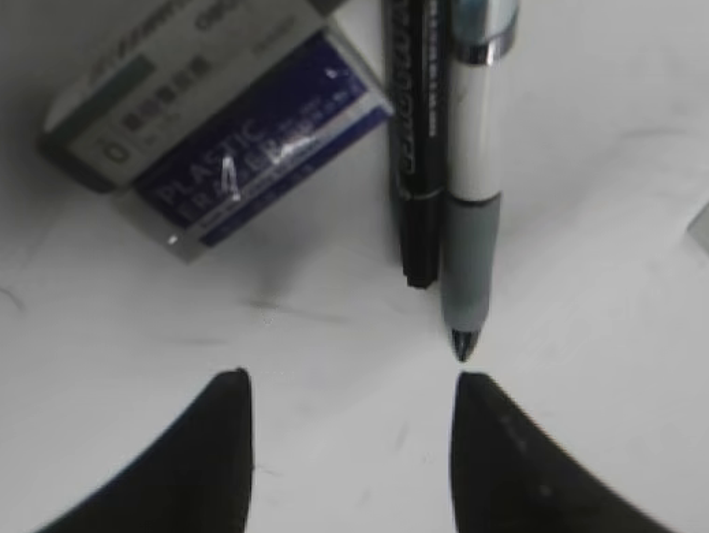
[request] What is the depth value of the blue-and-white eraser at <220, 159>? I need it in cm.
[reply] 11.5 cm.
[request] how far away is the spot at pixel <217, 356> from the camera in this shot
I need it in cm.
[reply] 16.2 cm.
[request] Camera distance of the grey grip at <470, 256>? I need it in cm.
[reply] 14.7 cm.
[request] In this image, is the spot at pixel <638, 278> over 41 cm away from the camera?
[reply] Nope.
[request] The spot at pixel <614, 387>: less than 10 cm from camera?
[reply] Nope.
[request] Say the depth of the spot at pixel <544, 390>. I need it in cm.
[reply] 20.2 cm.
